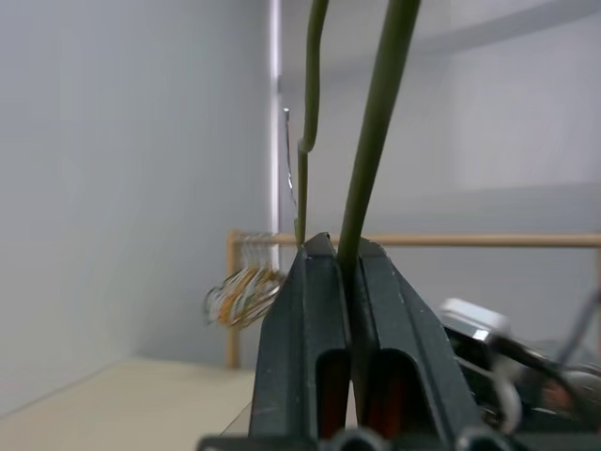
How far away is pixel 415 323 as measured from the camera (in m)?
0.07

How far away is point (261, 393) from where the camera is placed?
0.197 ft

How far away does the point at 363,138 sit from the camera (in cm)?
6.5

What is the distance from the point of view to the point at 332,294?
0.222 feet

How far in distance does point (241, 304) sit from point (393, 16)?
2.520 ft

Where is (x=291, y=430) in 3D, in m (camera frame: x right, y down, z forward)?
(-0.001, 0.031, 0.055)

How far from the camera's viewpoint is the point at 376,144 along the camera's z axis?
0.07 m

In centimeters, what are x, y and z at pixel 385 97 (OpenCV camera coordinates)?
(1.4, -2.1, 6.0)

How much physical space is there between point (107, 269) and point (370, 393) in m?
0.85

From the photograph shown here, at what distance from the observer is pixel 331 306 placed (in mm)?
66

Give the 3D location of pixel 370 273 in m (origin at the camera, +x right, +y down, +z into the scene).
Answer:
(0.014, 0.010, 0.073)

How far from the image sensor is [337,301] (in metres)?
0.07

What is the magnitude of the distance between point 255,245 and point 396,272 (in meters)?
0.84

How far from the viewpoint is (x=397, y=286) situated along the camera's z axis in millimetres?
71

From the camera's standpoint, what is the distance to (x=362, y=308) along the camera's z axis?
0.221 ft
